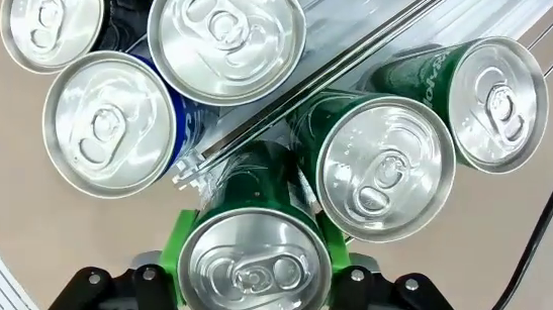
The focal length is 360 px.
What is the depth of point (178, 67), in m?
0.115
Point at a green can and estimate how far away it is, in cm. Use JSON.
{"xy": [255, 270], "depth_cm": 10.5}
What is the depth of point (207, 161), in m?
0.255
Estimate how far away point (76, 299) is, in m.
0.089
